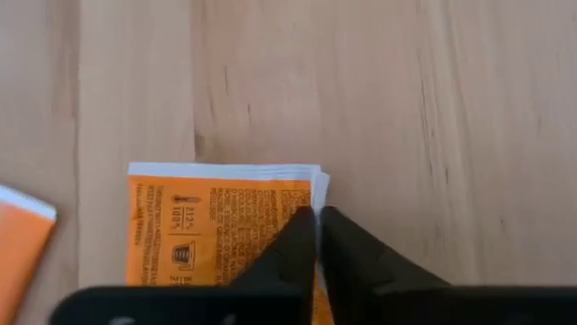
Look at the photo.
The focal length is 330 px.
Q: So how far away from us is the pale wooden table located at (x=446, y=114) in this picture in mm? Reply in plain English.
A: Seen from the camera, the pale wooden table located at (x=446, y=114) lies at a depth of 108 millimeters.
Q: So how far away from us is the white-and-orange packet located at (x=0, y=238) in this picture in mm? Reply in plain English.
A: Seen from the camera, the white-and-orange packet located at (x=0, y=238) lies at a depth of 116 millimeters.
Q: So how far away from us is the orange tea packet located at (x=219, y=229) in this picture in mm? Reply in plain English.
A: Seen from the camera, the orange tea packet located at (x=219, y=229) lies at a depth of 106 millimeters.
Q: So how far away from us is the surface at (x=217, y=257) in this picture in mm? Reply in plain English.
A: Seen from the camera, the surface at (x=217, y=257) lies at a depth of 105 millimeters.
